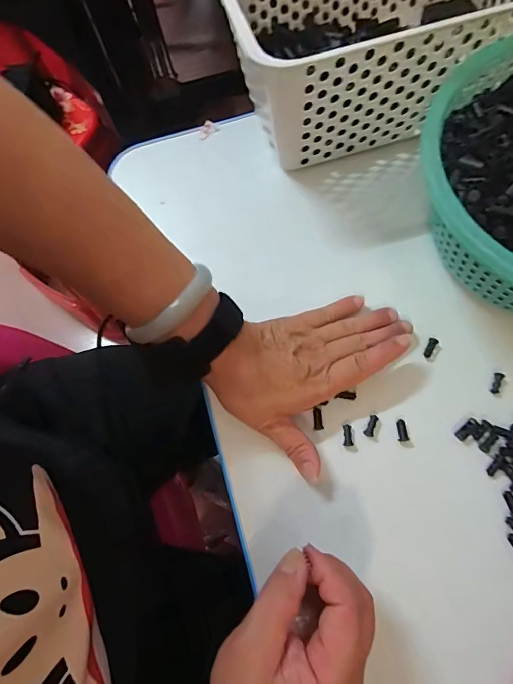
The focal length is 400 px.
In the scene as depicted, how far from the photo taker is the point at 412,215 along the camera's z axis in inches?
14.77

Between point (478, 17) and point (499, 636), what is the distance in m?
0.43

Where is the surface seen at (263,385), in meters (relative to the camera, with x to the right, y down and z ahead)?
(0.005, 0.031, 0.275)

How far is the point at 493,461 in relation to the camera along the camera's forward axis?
0.28 metres

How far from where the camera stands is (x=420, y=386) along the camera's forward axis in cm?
31.3

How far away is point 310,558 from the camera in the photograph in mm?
228

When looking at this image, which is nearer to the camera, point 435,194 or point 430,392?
point 435,194

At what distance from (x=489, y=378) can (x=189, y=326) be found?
0.24m

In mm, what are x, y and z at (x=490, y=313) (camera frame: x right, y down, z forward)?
(192, -23, 320)

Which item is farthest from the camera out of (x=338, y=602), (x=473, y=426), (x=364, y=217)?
(x=364, y=217)

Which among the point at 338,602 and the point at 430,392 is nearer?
the point at 338,602

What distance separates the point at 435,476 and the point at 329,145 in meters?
0.30

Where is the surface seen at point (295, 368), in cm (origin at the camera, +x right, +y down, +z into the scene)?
(2.9, 2.0, 28.7)

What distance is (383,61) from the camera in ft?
1.02

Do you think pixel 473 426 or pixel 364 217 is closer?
pixel 473 426

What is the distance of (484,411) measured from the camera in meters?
0.30

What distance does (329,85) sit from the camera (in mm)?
318

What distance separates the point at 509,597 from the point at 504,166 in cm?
29.3

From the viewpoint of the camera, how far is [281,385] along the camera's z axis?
0.913 feet

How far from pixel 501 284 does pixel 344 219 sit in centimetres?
15.3

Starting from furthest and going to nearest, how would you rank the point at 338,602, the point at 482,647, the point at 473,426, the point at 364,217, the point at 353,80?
1. the point at 364,217
2. the point at 353,80
3. the point at 473,426
4. the point at 482,647
5. the point at 338,602

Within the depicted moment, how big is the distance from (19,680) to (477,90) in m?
0.50

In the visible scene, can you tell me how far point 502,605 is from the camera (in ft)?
0.80
